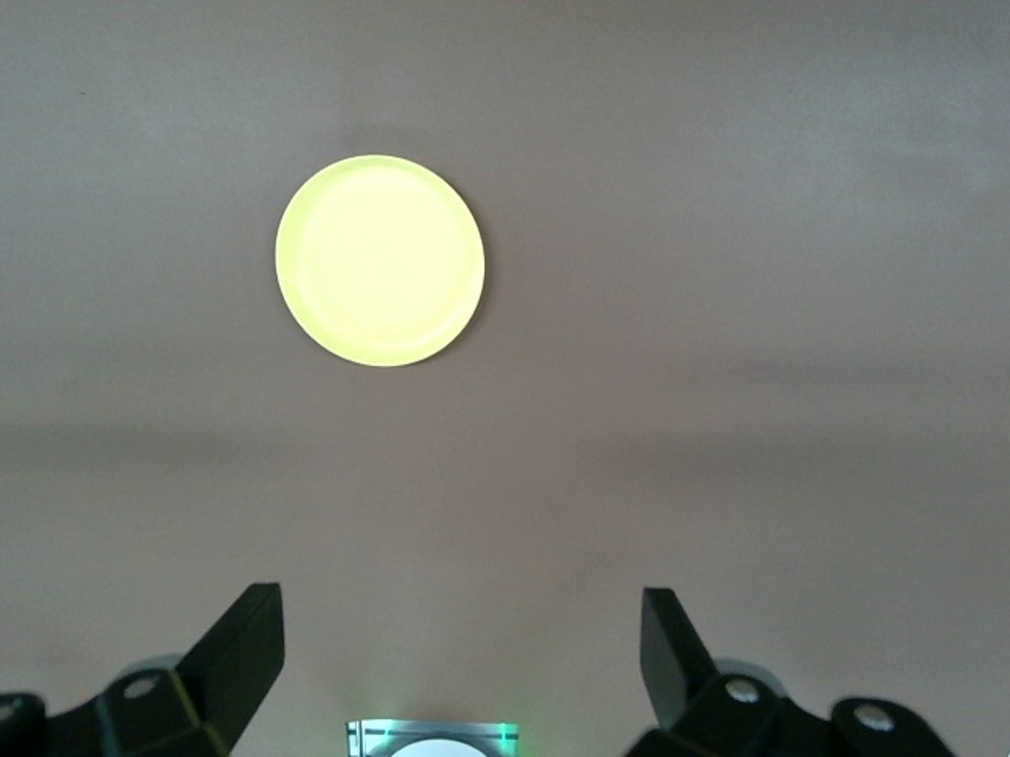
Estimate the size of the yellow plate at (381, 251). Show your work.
Actual span ~ 18.5 cm
Edge pixels: (380, 156), (380, 365)
Span in the image = 365 - 156 = 209 px
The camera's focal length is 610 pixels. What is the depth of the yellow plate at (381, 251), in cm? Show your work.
Depth = focal length * actual span / span in the image = 610 * 18.5 / 209 = 54.0 cm
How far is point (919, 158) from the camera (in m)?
0.535
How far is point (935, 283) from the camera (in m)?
0.564
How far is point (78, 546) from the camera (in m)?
0.635
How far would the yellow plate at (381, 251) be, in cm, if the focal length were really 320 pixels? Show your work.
Depth = focal length * actual span / span in the image = 320 * 18.5 / 209 = 28.3 cm
